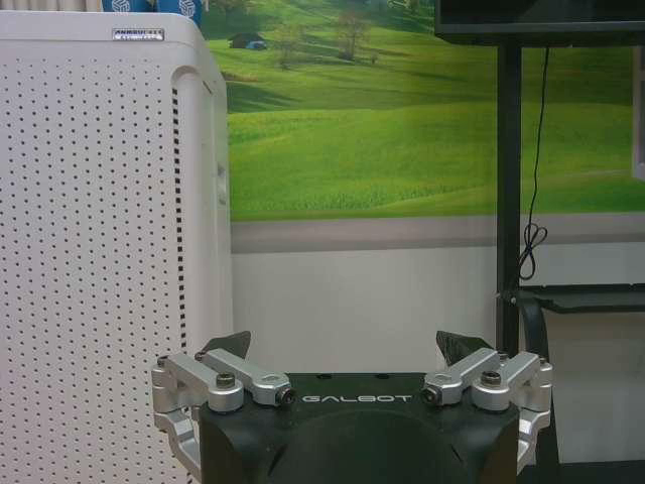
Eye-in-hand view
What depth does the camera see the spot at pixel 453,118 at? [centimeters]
approximately 105.5 centimeters
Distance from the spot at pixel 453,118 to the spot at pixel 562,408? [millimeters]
approximately 873 millimeters
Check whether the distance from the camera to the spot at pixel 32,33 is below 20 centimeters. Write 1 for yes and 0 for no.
0
